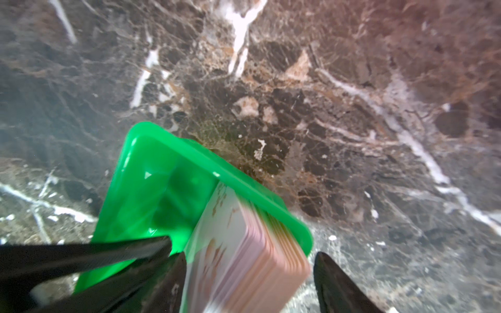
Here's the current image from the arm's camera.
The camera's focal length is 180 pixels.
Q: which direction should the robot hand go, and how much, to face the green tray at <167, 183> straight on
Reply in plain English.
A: 2.2 in to the left and 0.7 in up, roughly.
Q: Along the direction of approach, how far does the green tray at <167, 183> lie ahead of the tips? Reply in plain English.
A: About 1.8 in, forward only.
